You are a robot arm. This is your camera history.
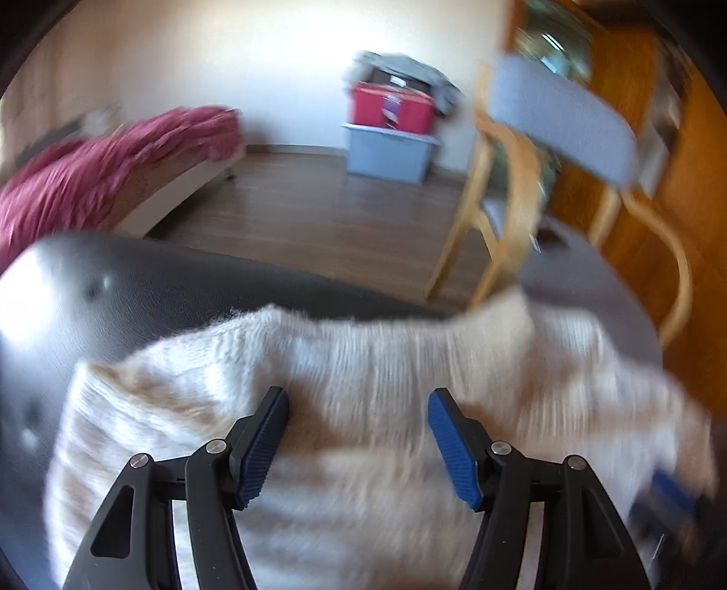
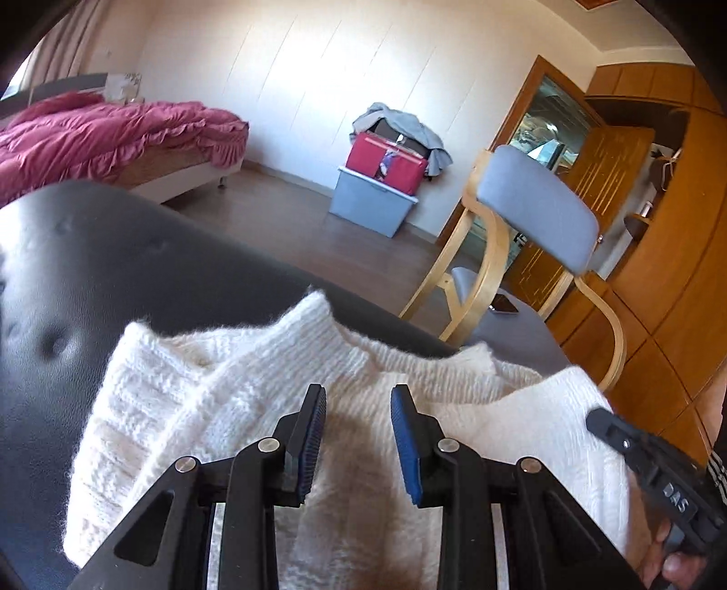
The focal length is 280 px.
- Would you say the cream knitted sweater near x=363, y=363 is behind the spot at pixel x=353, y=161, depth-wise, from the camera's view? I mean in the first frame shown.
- no
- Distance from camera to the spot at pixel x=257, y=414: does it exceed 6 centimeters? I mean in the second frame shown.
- yes
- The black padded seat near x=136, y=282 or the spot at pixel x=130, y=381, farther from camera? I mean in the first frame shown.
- the black padded seat near x=136, y=282
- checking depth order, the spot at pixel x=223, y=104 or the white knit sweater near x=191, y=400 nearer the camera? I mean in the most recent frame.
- the white knit sweater near x=191, y=400
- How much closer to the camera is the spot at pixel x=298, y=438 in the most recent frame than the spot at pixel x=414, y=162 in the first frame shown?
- 157.2 centimeters
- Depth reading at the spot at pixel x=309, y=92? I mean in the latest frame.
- around 174.9 centimeters
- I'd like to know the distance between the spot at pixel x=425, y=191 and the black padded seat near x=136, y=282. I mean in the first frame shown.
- around 177.4 centimeters
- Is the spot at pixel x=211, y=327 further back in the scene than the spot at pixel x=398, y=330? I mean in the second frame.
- no
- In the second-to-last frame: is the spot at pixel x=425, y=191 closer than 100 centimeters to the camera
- no
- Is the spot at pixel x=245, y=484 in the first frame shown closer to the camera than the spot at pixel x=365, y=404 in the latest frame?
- yes
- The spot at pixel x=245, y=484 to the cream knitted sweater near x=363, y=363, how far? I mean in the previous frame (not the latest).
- around 7.9 centimeters
